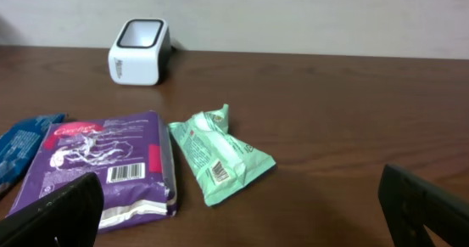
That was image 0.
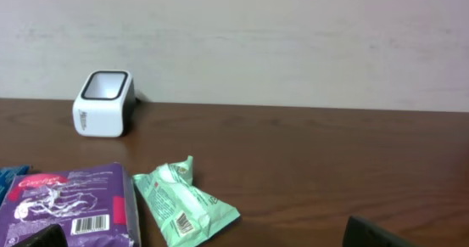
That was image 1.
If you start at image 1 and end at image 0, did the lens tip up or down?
Down
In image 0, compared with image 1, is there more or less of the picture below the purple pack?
More
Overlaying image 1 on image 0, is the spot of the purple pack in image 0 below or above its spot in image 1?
Above
